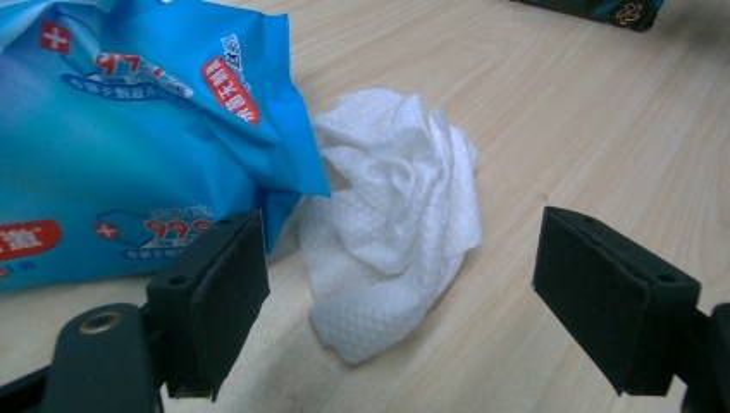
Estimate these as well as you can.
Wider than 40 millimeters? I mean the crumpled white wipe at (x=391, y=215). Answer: yep
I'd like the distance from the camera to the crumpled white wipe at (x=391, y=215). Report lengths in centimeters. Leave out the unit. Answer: 14.9
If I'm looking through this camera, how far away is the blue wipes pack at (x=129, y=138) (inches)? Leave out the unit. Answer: 4.2
